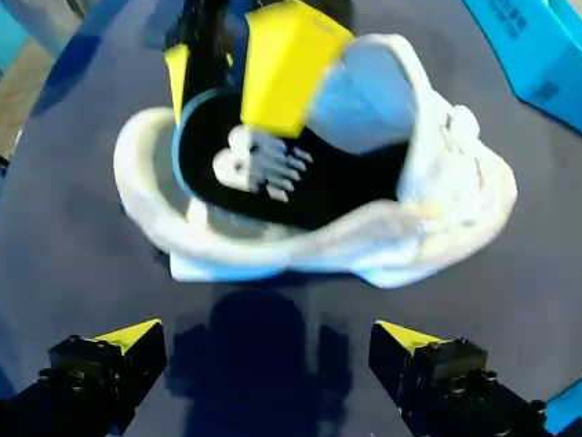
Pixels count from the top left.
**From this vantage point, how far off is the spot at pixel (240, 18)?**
0.28 m.

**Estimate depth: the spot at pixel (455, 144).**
0.15 m.

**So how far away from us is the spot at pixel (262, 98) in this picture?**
0.09 m.

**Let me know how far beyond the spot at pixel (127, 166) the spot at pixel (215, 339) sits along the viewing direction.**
0.09 m.

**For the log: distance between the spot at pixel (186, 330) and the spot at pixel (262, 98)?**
0.18 m.

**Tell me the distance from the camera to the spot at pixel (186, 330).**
0.19 m.

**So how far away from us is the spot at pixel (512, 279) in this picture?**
0.22 m.

